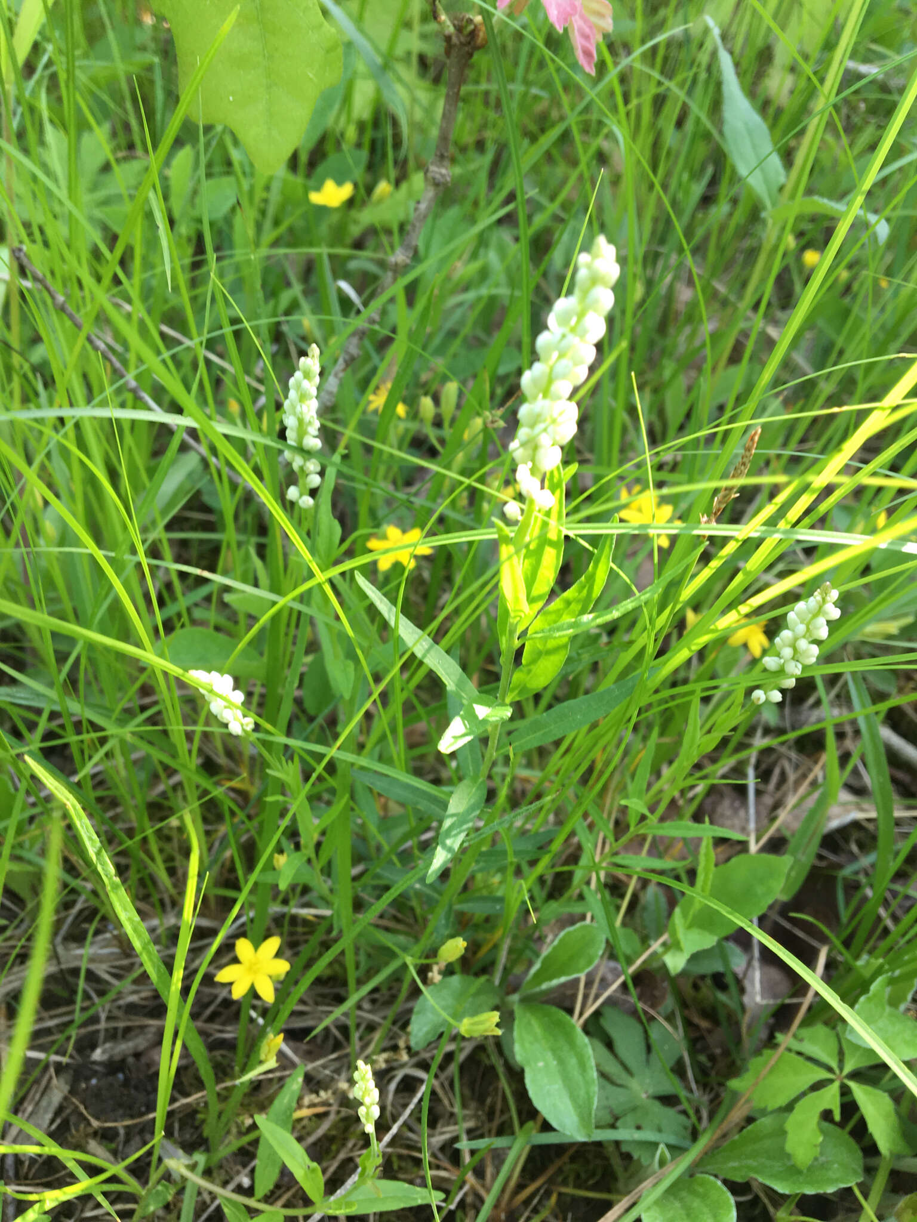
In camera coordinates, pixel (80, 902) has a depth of 0.385 m.
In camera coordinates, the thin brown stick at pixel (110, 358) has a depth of 0.351 m.
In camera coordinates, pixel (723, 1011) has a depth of 0.385 m.
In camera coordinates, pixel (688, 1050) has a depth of 0.376 m.
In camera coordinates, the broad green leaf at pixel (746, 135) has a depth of 0.412 m.
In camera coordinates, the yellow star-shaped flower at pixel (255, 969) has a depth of 0.332 m.
